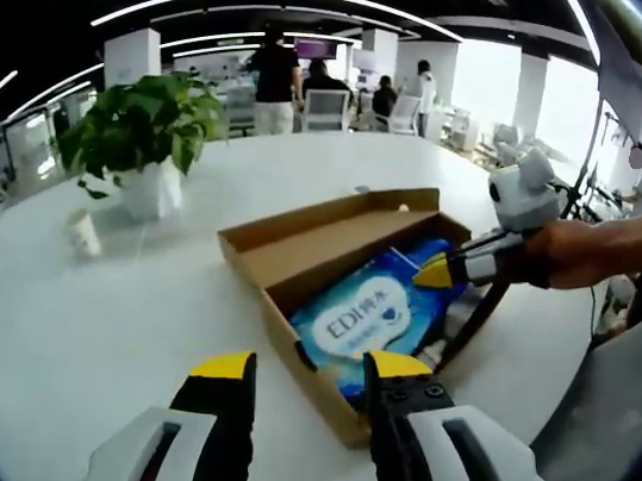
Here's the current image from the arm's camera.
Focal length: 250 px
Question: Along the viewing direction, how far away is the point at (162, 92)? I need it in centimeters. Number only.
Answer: 28

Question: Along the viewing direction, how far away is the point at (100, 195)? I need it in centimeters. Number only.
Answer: 39

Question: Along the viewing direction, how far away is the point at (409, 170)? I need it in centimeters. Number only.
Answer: 74

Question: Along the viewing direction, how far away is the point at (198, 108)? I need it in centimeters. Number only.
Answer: 42

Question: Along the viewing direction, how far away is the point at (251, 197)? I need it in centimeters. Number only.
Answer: 54

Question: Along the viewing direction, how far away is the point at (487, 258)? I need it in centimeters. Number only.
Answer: 18

